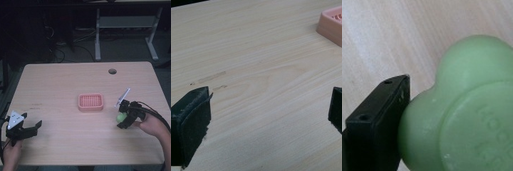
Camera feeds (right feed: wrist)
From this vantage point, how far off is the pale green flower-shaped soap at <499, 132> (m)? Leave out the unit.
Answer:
0.065
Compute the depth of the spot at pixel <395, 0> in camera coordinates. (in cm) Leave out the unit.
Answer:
15.3
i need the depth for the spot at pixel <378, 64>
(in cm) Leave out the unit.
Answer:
15.7
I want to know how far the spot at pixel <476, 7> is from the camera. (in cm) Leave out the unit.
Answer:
14.5
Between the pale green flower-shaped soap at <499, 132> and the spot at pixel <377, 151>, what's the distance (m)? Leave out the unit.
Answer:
0.034
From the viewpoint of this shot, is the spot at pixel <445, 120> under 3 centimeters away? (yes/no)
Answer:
No.
